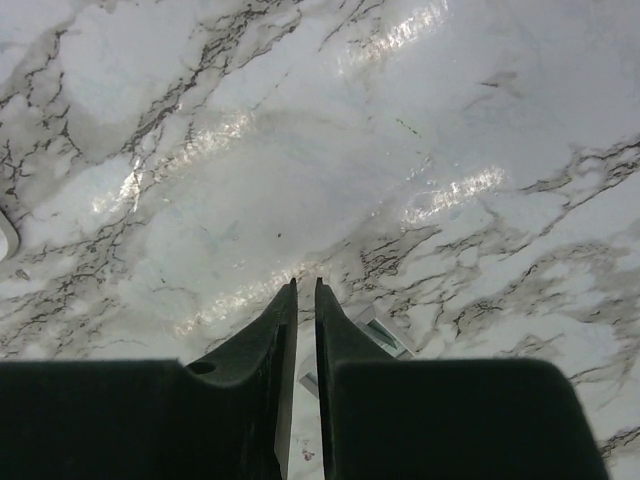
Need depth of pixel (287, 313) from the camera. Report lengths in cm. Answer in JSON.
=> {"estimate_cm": 12.6}
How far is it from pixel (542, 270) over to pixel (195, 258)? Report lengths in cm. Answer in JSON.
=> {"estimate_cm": 16.9}
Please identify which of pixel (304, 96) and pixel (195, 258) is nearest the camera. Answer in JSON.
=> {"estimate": "pixel (304, 96)"}
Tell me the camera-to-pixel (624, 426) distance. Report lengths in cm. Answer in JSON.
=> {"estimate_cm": 21.7}
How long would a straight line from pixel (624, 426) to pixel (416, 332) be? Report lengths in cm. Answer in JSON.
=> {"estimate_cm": 13.3}
